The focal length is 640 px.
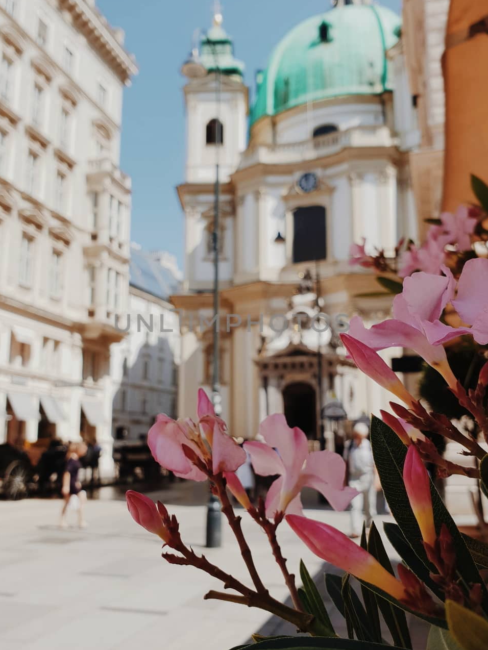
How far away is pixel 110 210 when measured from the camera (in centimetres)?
3450

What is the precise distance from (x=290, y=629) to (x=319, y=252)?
99.0 ft

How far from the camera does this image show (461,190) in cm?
535

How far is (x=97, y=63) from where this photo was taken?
3659 cm

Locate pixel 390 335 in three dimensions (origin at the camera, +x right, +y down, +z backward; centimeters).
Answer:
(21, 1, -91)

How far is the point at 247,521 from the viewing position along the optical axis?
1289cm

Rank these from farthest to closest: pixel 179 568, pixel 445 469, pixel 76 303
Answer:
pixel 76 303 → pixel 179 568 → pixel 445 469

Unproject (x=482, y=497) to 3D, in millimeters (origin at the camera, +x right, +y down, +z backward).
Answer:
(2676, 1938, -7296)

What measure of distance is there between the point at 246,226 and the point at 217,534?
89.8 feet

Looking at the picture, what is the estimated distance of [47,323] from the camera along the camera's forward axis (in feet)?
99.4

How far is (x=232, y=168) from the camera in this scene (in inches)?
1524

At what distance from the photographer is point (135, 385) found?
4656 cm

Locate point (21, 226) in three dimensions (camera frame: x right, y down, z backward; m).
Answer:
(-10.17, -4.51, -29.13)

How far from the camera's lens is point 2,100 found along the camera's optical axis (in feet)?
91.7

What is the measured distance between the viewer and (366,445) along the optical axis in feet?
36.1

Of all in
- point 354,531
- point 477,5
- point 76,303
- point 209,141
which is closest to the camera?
point 477,5

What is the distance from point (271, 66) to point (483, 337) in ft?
145

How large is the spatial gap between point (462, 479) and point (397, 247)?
611 cm

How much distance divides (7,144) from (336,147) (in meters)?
16.9

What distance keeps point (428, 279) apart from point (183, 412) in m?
34.9

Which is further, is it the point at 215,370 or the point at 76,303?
the point at 76,303

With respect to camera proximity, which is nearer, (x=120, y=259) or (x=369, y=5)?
(x=120, y=259)

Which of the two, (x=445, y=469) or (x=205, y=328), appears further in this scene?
(x=205, y=328)
